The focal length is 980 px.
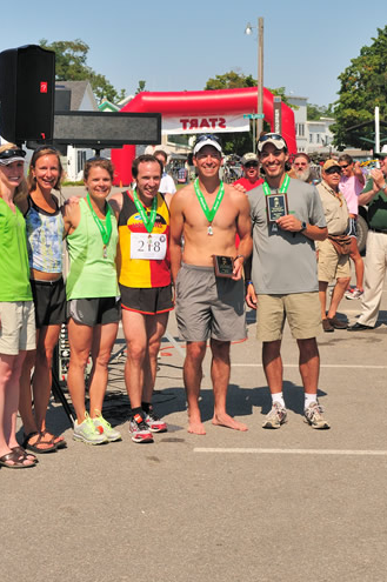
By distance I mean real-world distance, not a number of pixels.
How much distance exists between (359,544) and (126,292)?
106 inches

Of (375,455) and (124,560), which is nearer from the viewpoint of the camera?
(124,560)

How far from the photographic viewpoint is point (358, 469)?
6.06 metres

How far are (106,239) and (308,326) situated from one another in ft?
5.28

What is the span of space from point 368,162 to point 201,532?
24.0m

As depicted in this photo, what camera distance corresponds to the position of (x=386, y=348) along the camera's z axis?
1024 centimetres

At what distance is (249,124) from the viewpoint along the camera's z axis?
117ft

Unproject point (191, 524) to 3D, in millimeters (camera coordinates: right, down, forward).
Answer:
(-12, 1210, 5103)

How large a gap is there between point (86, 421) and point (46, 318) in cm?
82

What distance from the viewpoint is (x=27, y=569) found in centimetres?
452

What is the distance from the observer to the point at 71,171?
228ft

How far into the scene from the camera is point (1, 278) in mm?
5991

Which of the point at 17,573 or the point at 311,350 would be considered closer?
the point at 17,573

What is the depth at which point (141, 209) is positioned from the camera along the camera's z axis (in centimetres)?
680

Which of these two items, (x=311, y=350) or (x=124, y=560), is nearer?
(x=124, y=560)

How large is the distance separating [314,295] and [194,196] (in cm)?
115

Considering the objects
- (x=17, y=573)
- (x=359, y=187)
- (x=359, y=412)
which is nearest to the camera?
(x=17, y=573)

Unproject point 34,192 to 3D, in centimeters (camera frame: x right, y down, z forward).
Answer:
(-104, -65, 641)

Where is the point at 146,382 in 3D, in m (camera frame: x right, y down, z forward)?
(-0.34, 0.65, 7.01)

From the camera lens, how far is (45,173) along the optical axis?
629 cm

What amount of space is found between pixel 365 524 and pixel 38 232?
2.77m

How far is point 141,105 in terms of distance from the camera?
34.5 m

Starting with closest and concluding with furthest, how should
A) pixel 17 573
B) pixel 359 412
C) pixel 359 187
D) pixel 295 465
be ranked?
pixel 17 573, pixel 295 465, pixel 359 412, pixel 359 187
